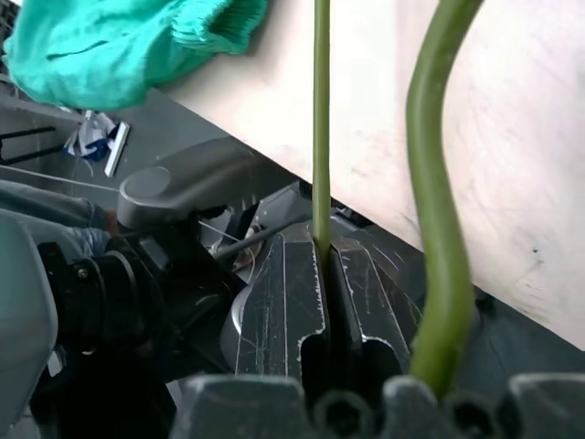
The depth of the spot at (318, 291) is 65 mm.
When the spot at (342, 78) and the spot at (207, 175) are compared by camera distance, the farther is the spot at (207, 175).
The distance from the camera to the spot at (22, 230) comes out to 233 mm.
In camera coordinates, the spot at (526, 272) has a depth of 104 mm.
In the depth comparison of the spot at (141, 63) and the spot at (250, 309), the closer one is the spot at (250, 309).
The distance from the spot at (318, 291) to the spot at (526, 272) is 74 mm.
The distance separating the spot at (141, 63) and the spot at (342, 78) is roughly 110 mm.
